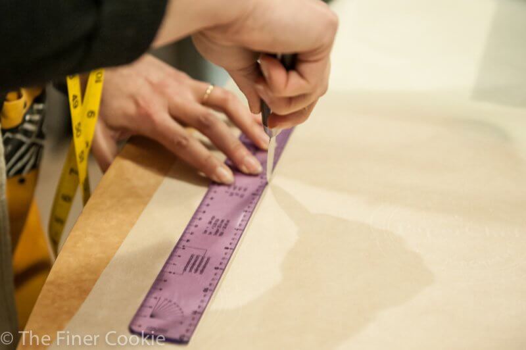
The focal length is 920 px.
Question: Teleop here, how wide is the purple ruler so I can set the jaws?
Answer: I'd say 43 mm.

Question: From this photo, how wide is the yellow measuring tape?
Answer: roughly 18 mm

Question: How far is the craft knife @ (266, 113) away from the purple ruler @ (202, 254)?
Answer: It's about 127 mm.

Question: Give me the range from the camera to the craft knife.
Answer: Around 729 mm.

